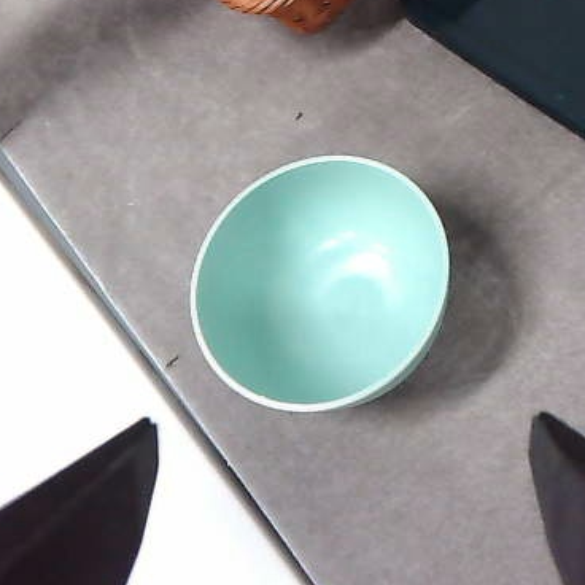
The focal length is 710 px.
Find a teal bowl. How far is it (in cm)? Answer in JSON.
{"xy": [318, 293], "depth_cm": 36.7}
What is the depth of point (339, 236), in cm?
36.8
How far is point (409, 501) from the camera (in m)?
0.321
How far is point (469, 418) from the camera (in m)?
0.326
